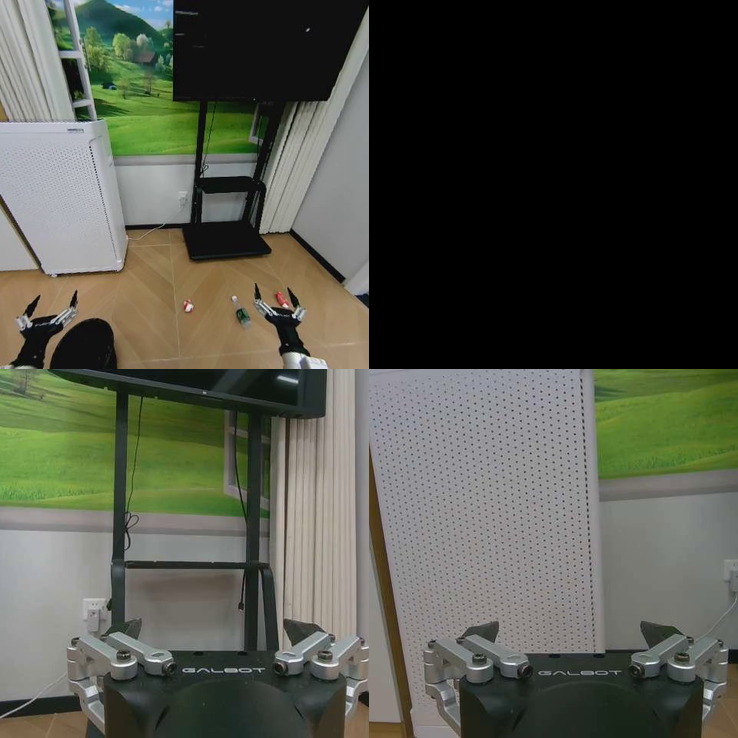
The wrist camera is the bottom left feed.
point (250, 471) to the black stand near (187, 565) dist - 50 centimetres
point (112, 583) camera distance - 94 centimetres
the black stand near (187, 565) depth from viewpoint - 95 centimetres
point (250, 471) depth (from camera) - 119 centimetres
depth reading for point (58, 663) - 116 centimetres
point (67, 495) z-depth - 116 centimetres
